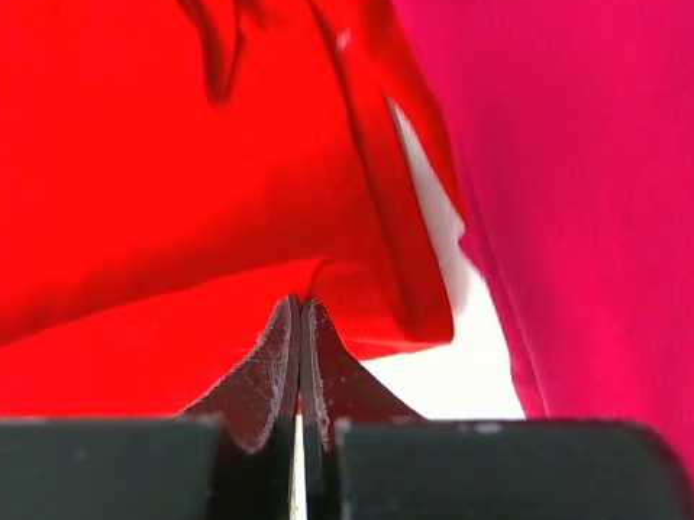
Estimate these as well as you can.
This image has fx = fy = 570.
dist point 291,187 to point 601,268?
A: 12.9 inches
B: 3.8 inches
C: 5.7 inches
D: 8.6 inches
C
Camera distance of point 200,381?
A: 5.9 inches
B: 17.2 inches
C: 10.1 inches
C
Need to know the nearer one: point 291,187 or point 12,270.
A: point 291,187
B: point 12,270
A
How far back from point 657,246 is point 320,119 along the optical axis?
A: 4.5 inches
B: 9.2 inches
A
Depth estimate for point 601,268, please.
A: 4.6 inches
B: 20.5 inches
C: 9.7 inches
A
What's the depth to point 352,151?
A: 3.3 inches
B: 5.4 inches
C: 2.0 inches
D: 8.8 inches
D
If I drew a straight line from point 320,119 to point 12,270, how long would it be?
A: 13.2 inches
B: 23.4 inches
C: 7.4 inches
C
